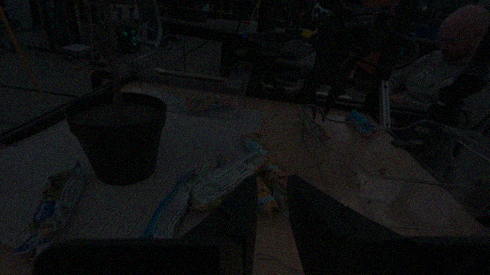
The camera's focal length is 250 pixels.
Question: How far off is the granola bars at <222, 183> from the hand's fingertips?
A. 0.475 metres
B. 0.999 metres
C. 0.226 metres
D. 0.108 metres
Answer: C

